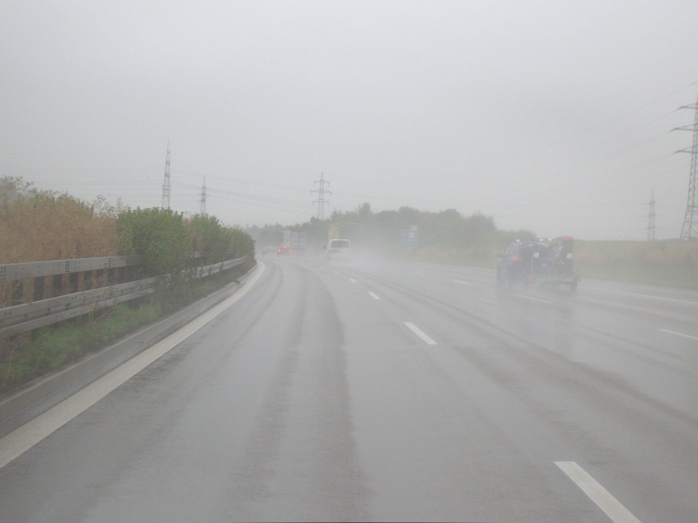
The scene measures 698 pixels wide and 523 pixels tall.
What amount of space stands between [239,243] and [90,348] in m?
30.6

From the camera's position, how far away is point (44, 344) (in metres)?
16.0

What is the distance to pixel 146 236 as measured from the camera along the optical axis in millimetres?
28338

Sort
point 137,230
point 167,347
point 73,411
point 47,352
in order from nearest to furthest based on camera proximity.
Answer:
point 73,411 → point 47,352 → point 167,347 → point 137,230

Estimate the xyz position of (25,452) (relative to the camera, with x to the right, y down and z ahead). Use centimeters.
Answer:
(-232, 136, 1074)

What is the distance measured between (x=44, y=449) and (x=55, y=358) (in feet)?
16.1

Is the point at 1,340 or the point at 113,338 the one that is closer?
the point at 1,340

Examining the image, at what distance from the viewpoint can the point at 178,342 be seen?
855 inches

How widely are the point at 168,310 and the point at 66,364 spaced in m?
10.5

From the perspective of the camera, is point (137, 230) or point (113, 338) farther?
point (137, 230)

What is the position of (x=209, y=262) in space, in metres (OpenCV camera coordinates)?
(-3.22, 0.01, 34.54)

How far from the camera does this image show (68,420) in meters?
12.5

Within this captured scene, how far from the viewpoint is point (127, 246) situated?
28.1m

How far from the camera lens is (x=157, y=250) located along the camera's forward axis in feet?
93.2

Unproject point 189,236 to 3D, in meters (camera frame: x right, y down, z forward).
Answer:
(-3.39, -0.52, 31.60)

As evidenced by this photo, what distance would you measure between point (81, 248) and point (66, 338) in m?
4.87

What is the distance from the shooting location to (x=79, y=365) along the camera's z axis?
16.2 metres

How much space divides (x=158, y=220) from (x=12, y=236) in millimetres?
11469

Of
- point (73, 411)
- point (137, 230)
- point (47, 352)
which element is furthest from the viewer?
point (137, 230)

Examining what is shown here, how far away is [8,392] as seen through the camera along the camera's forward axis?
13.6m

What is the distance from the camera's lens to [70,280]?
63.9ft

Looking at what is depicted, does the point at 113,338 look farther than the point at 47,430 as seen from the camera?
Yes

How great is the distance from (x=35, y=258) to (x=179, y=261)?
10769mm
